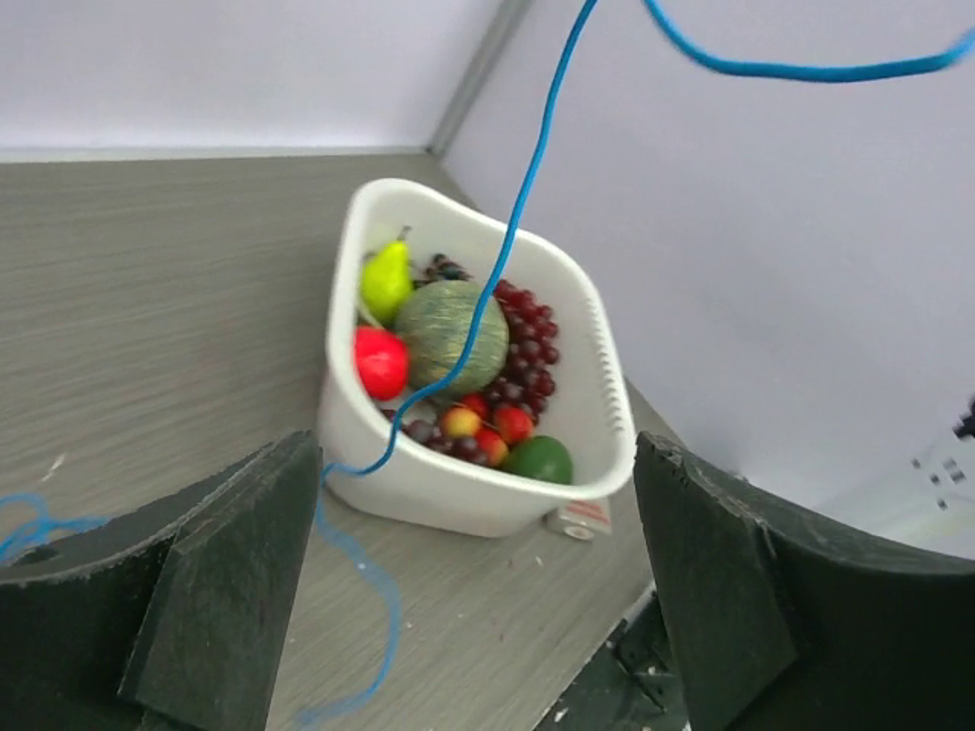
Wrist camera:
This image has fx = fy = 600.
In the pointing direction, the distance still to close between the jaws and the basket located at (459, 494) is 0.14 meters.
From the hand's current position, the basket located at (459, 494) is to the left.
